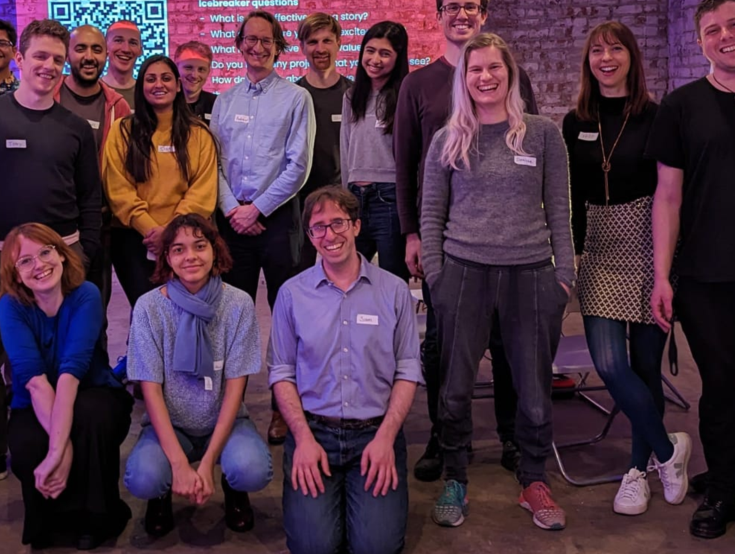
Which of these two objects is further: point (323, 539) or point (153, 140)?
point (153, 140)

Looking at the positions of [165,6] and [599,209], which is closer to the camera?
[599,209]

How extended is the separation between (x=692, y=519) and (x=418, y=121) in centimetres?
160

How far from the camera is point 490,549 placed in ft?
9.37

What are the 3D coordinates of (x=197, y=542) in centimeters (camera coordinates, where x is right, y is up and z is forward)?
(-55, -84, 285)

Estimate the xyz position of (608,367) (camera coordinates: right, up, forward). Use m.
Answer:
(0.80, -0.29, 3.01)

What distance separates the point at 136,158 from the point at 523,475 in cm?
182

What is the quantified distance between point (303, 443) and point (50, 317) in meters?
0.92

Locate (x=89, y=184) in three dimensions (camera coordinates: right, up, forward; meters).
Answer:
(-1.06, 0.35, 3.19)

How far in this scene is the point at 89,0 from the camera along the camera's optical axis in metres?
7.50

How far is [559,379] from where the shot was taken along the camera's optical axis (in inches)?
172

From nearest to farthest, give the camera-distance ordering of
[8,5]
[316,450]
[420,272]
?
[316,450], [420,272], [8,5]

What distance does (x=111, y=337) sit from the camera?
4.99 m

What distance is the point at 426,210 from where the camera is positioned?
2948 millimetres

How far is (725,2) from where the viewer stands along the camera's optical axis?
2.58 metres

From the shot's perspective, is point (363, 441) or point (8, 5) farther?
point (8, 5)

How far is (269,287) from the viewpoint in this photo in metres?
3.66

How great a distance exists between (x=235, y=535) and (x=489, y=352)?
1.85 metres

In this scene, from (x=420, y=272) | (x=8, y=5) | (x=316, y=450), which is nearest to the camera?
(x=316, y=450)

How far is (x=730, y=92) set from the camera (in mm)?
2629

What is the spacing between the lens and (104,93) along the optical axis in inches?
155

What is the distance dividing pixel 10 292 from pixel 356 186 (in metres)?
1.55

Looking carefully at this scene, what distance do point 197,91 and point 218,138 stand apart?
67 cm
